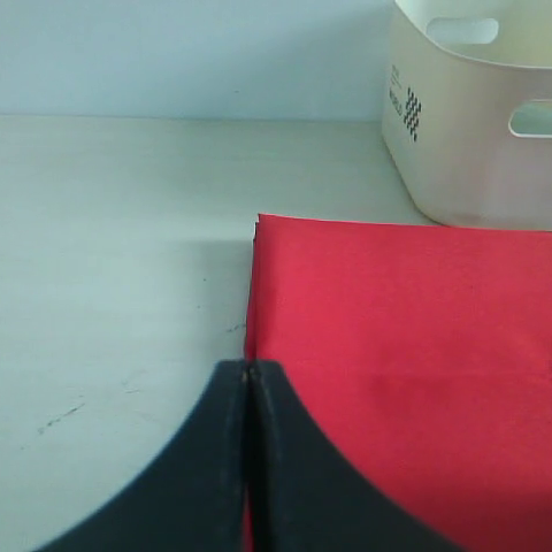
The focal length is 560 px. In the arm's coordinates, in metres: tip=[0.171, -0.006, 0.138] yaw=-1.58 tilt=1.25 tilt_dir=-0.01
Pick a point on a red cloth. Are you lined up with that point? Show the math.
Red cloth: pixel (450, 353)
Going straight down, the gripper lands: below the image
Gap right in the image ≈ 0.118 m
Gap up in the image ≈ 0.147 m
Image right, in the arm's axes = (cos(yaw), sin(yaw)) = (cos(-1.58), sin(-1.58)) = (-0.009, -1.000)
Image up, in the arm's axes = (-sin(yaw), cos(yaw)) = (1.000, -0.009)
Move = gap right * image right + gap up * image up = 0.118 * (-0.009, -1.000) + 0.147 * (1.000, -0.009) = (0.146, -0.119) m
New position = tip + move = (0.171, -0.006) + (0.146, -0.119) = (0.317, -0.125) m
Length of the move = sqrt(0.146^2 + (-0.119)^2) = 0.188 m
Lined up (within 0.02 m)? 0.188 >= 0.02, so no
